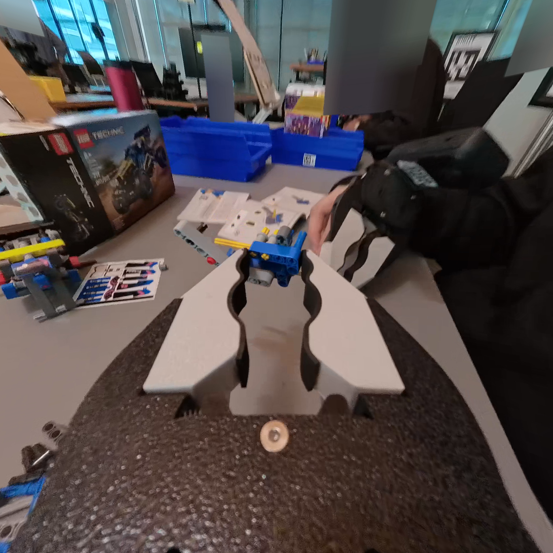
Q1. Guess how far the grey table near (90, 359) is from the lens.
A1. 0.199 m.

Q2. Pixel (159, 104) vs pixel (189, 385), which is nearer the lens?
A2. Pixel (189, 385).

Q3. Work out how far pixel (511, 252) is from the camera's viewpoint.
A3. 0.307 m.

